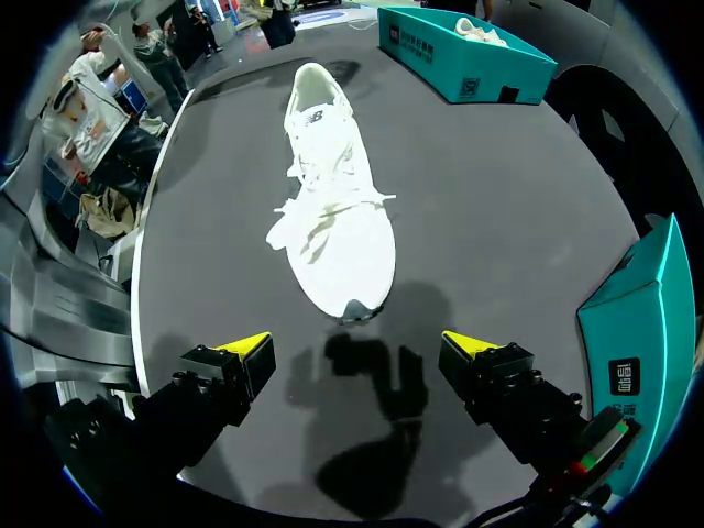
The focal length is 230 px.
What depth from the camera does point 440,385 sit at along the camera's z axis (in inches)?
7.55

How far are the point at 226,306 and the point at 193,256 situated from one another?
0.324 ft

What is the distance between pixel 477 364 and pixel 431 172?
0.265m

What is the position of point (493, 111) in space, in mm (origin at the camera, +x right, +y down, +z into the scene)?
(265, -276, 336)

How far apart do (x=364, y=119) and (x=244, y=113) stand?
0.264 m

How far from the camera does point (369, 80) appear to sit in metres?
0.387

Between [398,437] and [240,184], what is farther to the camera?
[240,184]

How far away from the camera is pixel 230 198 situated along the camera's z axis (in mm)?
296

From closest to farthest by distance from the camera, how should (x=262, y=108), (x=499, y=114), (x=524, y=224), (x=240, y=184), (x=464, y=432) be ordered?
(x=464, y=432)
(x=524, y=224)
(x=240, y=184)
(x=499, y=114)
(x=262, y=108)

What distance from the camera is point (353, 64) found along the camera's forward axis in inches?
16.89

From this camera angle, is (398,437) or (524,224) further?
(524,224)

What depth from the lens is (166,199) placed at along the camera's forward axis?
32.0 cm

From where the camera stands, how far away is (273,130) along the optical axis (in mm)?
345

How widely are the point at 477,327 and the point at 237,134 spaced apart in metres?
0.485

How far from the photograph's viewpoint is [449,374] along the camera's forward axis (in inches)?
3.64

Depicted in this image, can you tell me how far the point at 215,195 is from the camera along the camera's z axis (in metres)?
0.303

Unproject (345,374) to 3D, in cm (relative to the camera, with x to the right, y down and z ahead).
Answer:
(-1.1, 11.8, 20.5)

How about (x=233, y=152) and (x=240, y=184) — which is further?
(x=233, y=152)

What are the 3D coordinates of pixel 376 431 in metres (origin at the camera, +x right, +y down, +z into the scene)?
(0.019, 0.176, 0.180)

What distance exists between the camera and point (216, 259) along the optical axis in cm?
26.3

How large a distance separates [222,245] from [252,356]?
23.6 centimetres

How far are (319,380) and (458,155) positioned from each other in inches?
13.15

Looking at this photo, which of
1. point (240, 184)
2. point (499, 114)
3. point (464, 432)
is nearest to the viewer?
point (464, 432)
